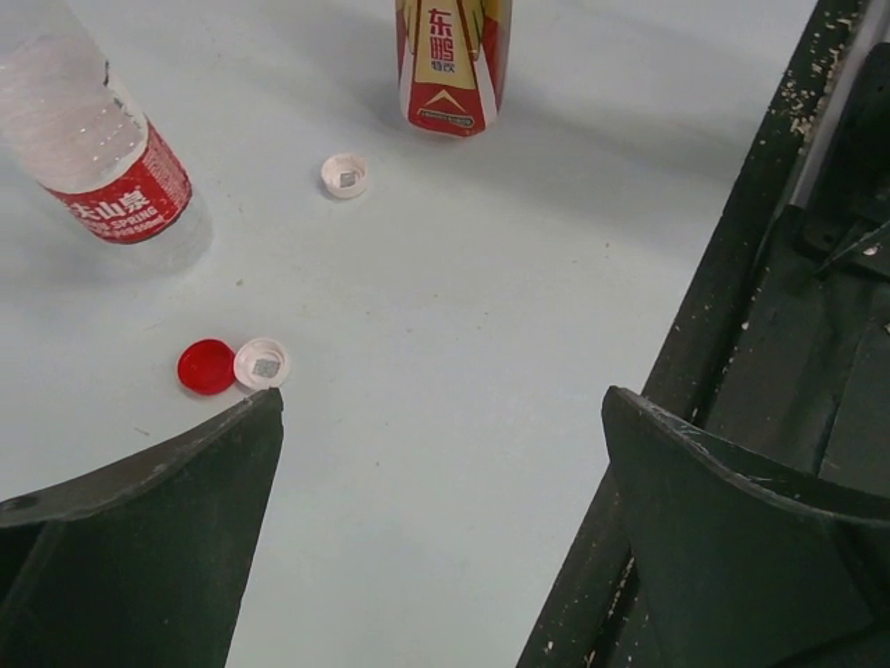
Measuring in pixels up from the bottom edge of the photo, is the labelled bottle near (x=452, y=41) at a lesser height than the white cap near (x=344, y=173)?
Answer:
no
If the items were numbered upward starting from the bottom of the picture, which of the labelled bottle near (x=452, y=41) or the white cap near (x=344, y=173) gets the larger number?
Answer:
the labelled bottle
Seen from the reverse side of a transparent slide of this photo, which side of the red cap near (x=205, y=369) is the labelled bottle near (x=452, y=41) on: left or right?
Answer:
left
